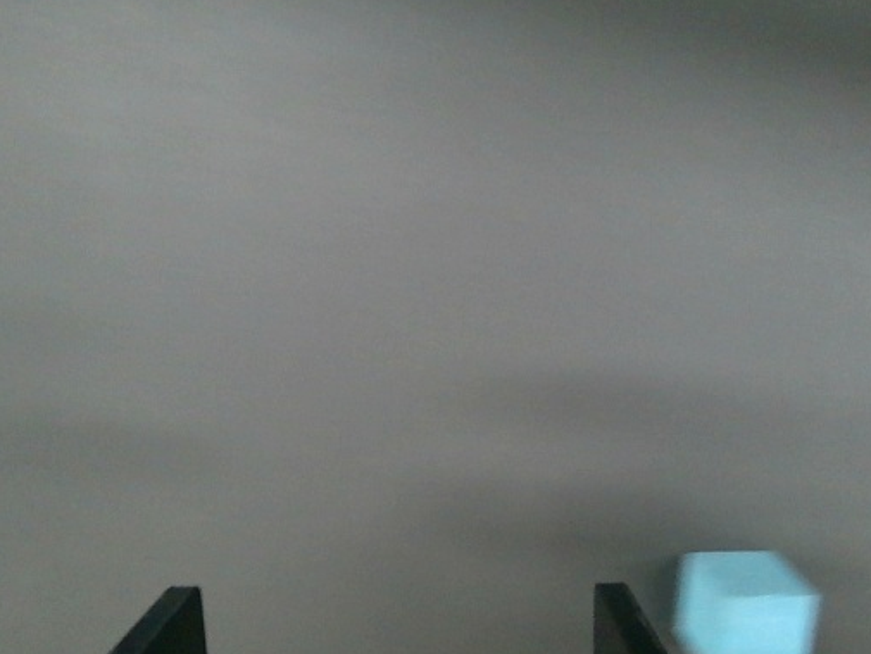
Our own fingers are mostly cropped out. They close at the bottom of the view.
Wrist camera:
(1) How far is the blue block laterally from where the fingertips are? Tell me briefly.
Solution: For the blue block: 201 millimeters to the right.
(2) What's the distance to the blue block from the camera position? Tell me briefly.
Solution: The camera is 419 millimeters from the blue block.
